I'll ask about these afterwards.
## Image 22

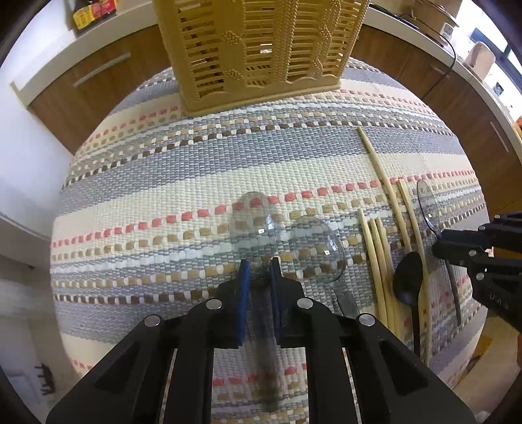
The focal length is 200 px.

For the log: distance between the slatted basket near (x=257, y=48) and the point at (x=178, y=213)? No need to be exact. 142 millimeters
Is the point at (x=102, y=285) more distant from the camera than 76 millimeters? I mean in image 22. Yes
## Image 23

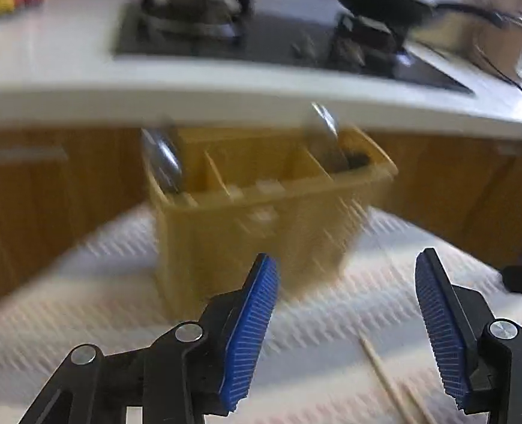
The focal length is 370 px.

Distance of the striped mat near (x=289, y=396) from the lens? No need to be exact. 274 millimeters
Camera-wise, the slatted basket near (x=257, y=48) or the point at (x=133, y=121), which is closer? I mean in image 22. The slatted basket near (x=257, y=48)
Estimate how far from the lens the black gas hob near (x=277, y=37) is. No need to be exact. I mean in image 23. 652 millimeters
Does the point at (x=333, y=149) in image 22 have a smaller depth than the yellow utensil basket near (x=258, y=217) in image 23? Yes
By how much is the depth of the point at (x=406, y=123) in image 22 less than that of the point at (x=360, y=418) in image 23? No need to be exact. 82 millimeters
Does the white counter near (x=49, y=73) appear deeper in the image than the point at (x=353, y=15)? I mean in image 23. No
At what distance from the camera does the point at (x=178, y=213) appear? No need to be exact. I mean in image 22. 137 millimeters
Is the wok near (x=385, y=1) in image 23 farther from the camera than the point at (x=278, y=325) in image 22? Yes
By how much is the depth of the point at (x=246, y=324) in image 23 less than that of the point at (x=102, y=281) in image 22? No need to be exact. 21 millimeters
